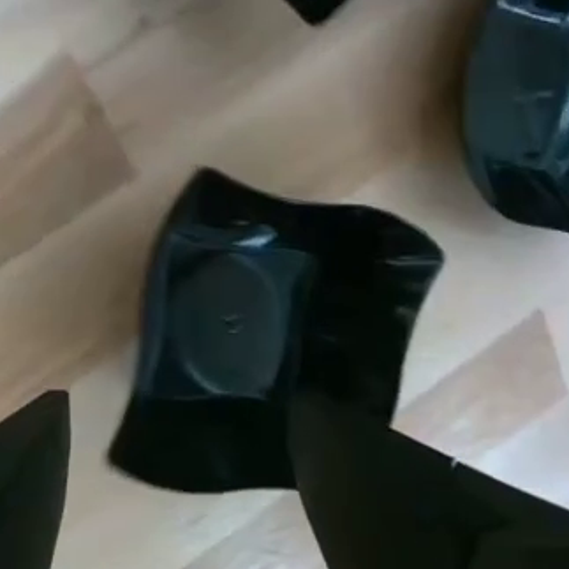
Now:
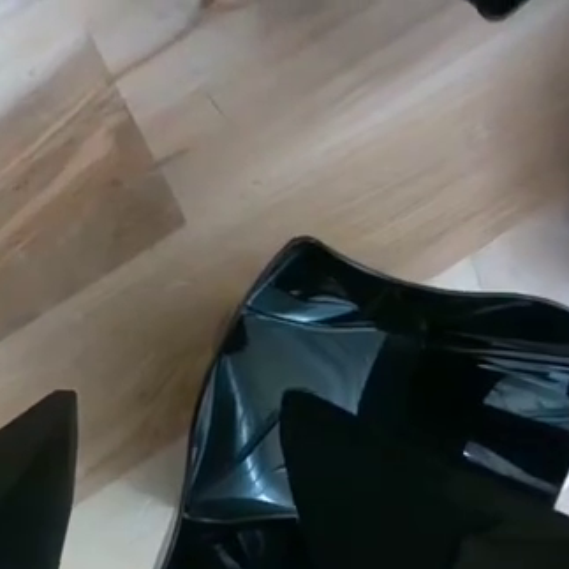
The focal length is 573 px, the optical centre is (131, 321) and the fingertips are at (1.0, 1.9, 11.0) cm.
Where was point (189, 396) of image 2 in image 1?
[141, 301]
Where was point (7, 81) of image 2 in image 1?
[12, 80]
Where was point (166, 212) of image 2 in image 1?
[126, 165]
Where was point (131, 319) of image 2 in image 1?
[107, 241]
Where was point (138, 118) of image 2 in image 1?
[101, 101]
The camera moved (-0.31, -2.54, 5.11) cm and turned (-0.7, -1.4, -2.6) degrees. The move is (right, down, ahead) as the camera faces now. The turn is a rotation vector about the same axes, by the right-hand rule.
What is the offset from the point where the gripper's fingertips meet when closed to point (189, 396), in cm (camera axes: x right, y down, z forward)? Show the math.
In image 1: (141, 301)
Lens distortion: small
With the camera's turn undone = (141, 301) rotated by (0.7, 1.4, 2.6) degrees = (156, 295)
Parallax in y = 295 - 396 = -101 px
Pixels from centre = 295 - 321 = -26 px
Depth = (focal length × move down - pixels from centre × move ahead) / parallax = (573 × (-2.54) - (-26) × 5.11) / (-101) = (-1455.42 - (-132.86)) / (-101) = -1322.56 / (-101) = 13.1 cm
Right of the camera = (x - centre x) × depth / focal length = (189 - 131) × 13.1 / 573 = 1.3 cm
Down from the camera = (y - centre y) × depth / focal length = (396 - 321) × 13.1 / 573 = 1.7 cm
Offset = (right, down, depth) - fingertips = (1.3, 1.7, 13.1) - (1.0, 1.9, 11.0) = (0.3, -0.2, 2.1) cm
Would closing now pinch that exact spot? no
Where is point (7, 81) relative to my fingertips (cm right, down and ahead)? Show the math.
In image 1: (12, 80)
Lens distortion: small
With the camera's turn undone = (12, 80) rotated by (0.7, 1.4, 2.6) degrees = (37, 68)
Parallax in x = 37 - 7 = 30 px
Pixels from centre = 37 - 131 = -94 px
Depth = (focal length × move right - pixels from centre × move ahead) / parallax = (573 × (-0.31) - (-94) × 5.11) / 30 = (-177.63 - (-480.34)) / 30 = 302.71 / 30 = 10.1 cm
Right of the camera = (x - centre x) × depth / focal length = (7 - 131) × 10.1 / 573 = -2.2 cm
Down from the camera = (y - centre y) × depth / focal length = (81 - 321) × 10.1 / 573 = -4.2 cm
Offset = (right, down, depth) - fingertips = (-2.2, -4.2, 10.1) - (1.0, 1.9, 11.0) = (-3.2, -6.1, -0.9) cm
Would closing now pinch that exact spot? no
